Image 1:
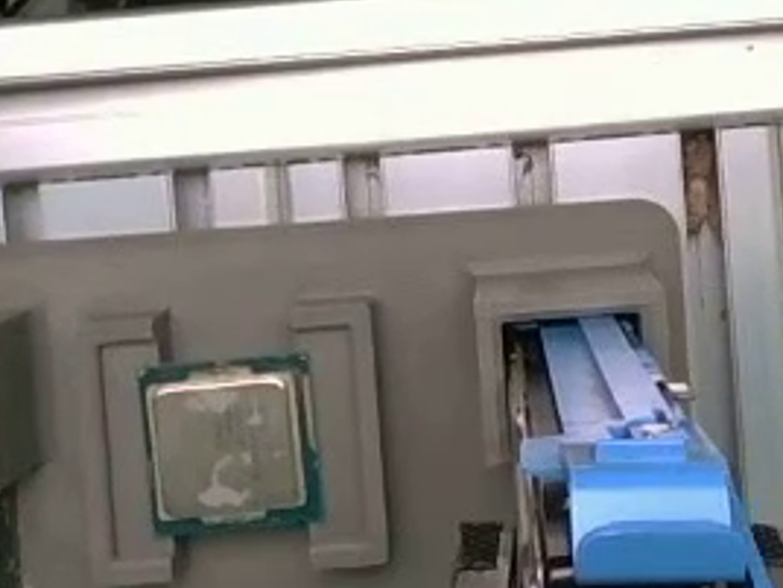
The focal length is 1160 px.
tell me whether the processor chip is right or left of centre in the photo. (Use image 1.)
left
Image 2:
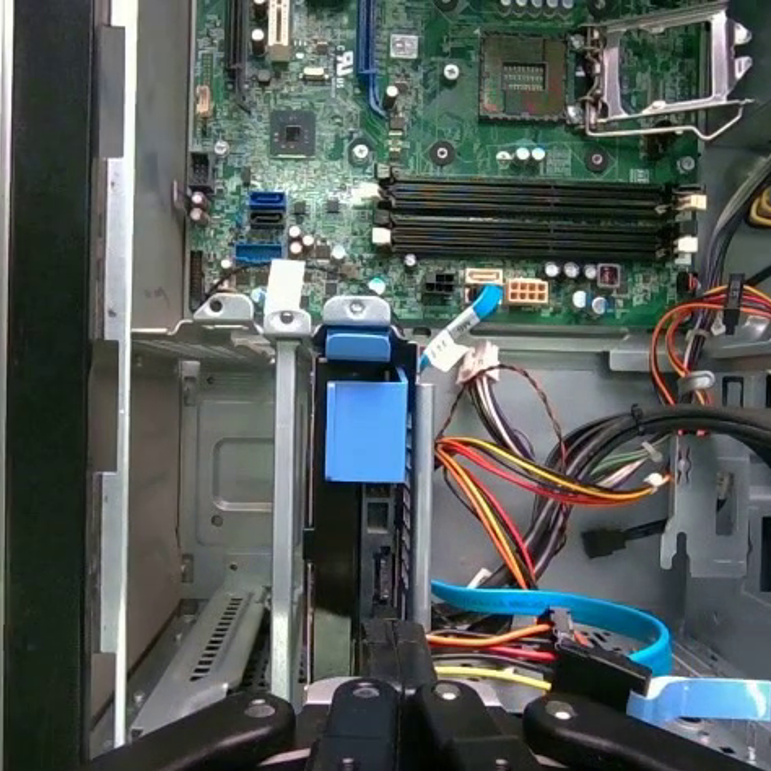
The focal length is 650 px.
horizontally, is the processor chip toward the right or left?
right
